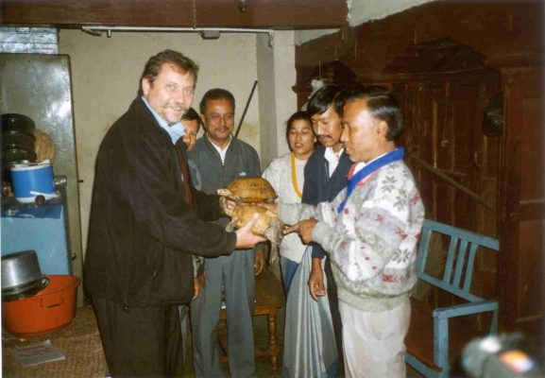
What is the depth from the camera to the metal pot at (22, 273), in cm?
317.4
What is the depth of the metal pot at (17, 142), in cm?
464.1
